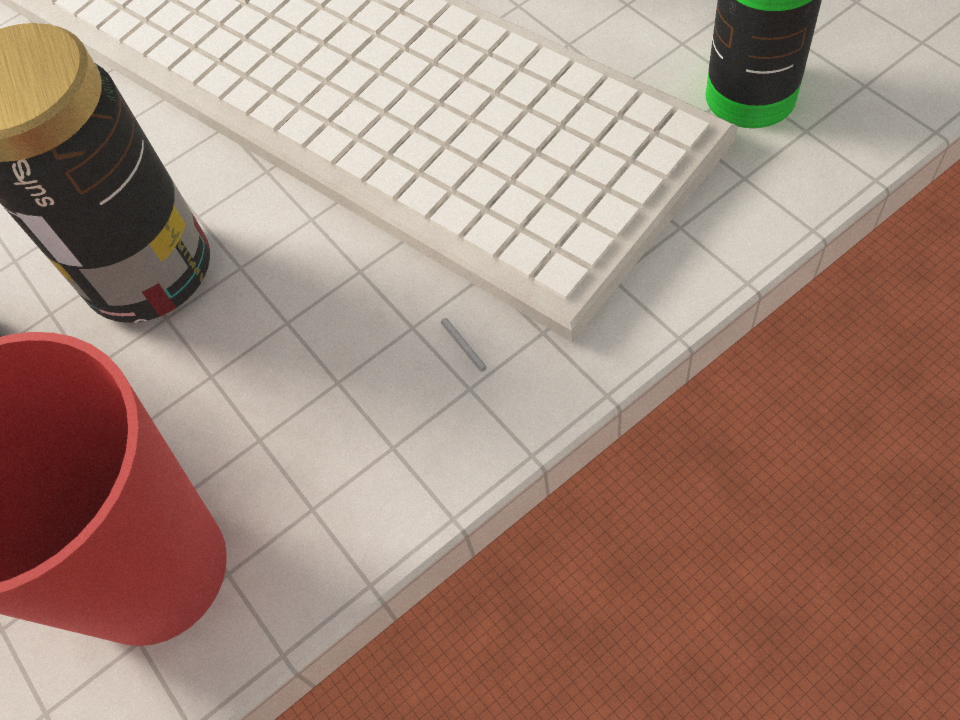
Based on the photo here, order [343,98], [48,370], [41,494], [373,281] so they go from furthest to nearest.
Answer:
[343,98]
[373,281]
[41,494]
[48,370]

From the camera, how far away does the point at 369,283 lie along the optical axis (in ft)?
1.416

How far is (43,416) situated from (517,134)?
23.5cm

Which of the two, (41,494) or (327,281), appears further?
(327,281)

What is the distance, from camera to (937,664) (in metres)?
1.103

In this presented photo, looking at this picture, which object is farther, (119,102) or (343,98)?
(343,98)

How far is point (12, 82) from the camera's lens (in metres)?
0.338

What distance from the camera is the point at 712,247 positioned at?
421 millimetres

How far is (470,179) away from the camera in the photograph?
0.432m

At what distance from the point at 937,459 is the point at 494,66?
38.72 inches

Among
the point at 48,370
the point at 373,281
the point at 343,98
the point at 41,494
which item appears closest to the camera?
the point at 48,370

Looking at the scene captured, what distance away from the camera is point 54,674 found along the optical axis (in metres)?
0.361

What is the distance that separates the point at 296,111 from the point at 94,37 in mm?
132

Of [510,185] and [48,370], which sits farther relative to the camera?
[510,185]

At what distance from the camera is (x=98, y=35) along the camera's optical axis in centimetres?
51.1

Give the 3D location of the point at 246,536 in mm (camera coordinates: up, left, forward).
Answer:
(-69, 92, 379)

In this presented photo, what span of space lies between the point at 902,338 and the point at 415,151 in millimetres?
1053

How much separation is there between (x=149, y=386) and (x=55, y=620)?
0.138 metres

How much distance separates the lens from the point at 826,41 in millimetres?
472

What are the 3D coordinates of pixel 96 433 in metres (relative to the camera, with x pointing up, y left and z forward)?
(-0.026, 0.136, 0.343)

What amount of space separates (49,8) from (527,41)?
0.874 ft

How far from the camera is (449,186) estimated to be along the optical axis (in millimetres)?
432

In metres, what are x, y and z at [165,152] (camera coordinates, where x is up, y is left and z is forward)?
(0.104, 0.158, 0.484)
